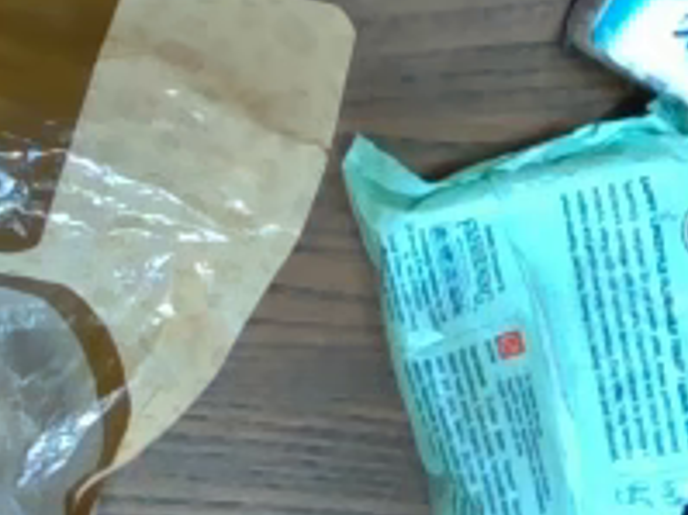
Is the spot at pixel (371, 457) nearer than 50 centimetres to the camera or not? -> yep
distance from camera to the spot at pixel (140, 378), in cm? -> 22.3
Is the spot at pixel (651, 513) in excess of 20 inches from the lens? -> nope
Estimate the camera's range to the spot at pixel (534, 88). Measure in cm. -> 25.4
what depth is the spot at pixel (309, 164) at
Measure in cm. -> 20.4
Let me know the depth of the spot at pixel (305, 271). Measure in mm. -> 260
